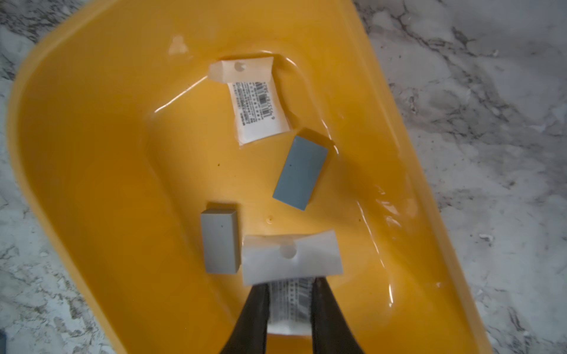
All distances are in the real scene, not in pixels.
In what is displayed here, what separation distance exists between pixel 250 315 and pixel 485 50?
204 millimetres

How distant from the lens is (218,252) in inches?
5.94

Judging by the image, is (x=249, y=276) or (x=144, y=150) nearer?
(x=249, y=276)

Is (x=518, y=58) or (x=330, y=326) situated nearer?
(x=330, y=326)

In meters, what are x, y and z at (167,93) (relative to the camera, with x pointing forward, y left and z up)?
(0.137, 0.081, 0.053)

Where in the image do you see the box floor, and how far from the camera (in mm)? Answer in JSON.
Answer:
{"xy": [189, 153], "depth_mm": 150}

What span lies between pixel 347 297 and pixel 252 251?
11.4 centimetres

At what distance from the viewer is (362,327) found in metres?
0.16

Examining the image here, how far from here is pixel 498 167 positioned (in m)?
0.14

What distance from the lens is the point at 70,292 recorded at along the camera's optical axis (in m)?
0.18

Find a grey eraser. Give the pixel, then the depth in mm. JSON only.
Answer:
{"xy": [220, 242], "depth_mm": 150}

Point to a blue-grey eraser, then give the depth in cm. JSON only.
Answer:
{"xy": [300, 172], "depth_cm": 13.8}

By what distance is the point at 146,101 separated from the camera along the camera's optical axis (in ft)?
0.43

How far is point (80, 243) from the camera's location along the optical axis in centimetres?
9.4

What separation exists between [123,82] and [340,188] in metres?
0.15

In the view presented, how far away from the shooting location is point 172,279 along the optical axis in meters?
0.13

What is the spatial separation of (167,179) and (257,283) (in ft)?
0.35

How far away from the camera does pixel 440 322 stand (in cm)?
12.5

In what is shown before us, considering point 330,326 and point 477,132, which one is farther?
point 477,132

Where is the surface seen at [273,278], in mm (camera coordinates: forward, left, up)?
(86, 5, -41)
